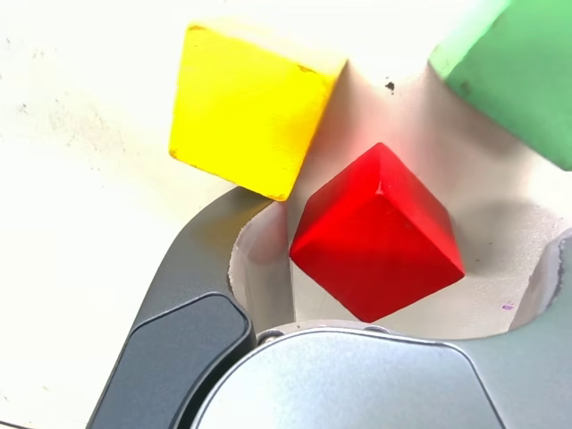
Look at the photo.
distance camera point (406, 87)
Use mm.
119
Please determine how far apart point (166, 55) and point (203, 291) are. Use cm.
10
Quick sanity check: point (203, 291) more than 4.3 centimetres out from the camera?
yes
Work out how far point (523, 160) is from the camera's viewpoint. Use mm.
122
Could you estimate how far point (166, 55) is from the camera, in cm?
13
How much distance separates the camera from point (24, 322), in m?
0.27
